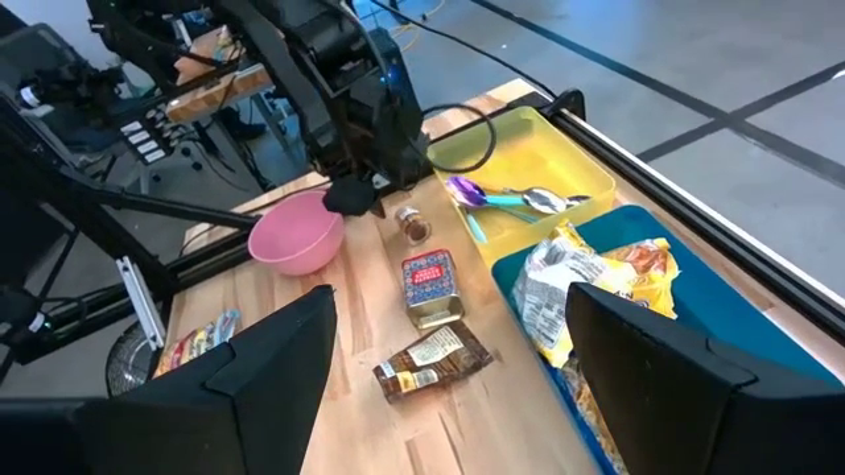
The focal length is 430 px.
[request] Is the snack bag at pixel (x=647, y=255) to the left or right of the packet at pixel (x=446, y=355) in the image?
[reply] right
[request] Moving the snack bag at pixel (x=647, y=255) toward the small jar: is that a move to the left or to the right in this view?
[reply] left
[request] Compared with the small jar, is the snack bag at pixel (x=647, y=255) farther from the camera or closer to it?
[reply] closer
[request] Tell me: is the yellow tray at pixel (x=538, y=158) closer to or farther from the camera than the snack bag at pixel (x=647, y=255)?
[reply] farther
